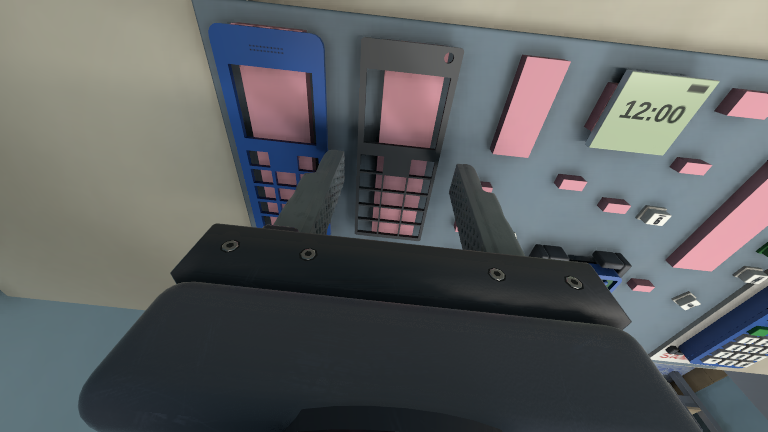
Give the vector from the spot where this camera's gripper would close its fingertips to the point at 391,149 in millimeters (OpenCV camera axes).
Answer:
(-4, -15, 7)

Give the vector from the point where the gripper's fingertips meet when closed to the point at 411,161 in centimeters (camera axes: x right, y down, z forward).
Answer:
(0.9, -0.9, 1.4)

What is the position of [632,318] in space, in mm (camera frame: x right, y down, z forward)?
(249, 103, 273)

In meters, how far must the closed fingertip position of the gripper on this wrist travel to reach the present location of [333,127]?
0.05

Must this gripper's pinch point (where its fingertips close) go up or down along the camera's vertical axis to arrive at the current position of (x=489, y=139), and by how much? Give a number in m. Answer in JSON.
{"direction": "up", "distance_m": 0.022}

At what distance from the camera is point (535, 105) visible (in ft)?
0.49

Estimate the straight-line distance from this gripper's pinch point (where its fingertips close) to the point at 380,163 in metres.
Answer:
0.02

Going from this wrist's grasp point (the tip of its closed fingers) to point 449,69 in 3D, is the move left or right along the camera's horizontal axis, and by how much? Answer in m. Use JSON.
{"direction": "right", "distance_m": 0.025}

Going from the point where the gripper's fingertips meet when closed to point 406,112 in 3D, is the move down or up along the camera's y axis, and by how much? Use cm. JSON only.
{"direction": "up", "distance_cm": 3.4}

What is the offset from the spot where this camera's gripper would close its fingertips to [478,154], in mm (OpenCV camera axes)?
(53, -14, 17)

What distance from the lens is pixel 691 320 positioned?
270 millimetres

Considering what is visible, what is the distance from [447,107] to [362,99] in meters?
0.05

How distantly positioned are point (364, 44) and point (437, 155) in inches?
2.85

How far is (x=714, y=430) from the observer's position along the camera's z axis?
1.71 meters

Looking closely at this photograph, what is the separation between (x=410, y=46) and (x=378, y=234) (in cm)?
12.5

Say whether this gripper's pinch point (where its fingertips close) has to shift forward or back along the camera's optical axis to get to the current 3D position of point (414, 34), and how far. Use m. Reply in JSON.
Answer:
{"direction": "back", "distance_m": 0.020}

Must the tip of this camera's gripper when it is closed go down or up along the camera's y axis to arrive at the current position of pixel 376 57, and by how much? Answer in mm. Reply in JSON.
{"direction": "up", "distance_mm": 55}

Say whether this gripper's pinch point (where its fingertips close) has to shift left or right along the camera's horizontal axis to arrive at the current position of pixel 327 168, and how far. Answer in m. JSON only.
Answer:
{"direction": "left", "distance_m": 0.037}

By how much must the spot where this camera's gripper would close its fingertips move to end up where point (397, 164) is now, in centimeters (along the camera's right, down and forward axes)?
(0.0, -0.7, 1.3)

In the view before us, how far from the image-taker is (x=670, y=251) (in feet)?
0.72
